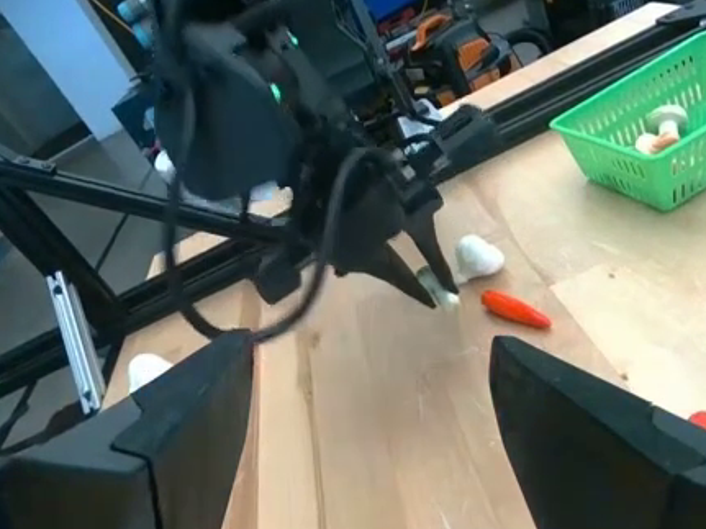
Depth to the white bulb at (x=479, y=259), please. Report lengths in centimeters. Round it. Answer in JSON. Answer: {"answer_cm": 41}
Depth to the point at (x=269, y=511), please. Report lengths in centimeters. Round it. Answer in JSON. Answer: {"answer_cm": 33}
Depth to the point at (x=94, y=48), please. Report lengths in centimeters. Round it. Answer in JSON. Answer: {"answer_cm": 419}
Depth to the point at (x=678, y=22), please. Report lengths in centimeters. Round it. Answer in JSON. Answer: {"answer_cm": 56}
